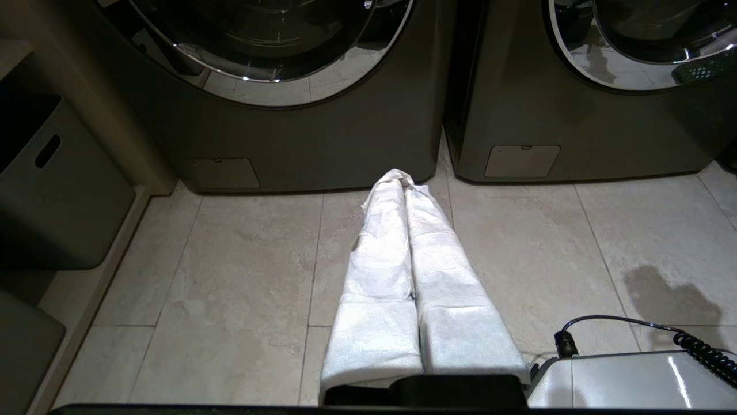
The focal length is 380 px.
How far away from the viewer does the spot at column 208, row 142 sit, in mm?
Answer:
Roughly 875 mm.
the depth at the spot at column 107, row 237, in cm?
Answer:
It's roughly 89.5 cm from the lens.
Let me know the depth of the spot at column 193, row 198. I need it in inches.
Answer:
Estimated at 41.6 in.
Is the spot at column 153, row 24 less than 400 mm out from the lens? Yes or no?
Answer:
no
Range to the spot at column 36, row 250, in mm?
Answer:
The depth is 792 mm.
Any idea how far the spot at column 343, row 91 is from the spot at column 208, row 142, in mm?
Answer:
354 mm
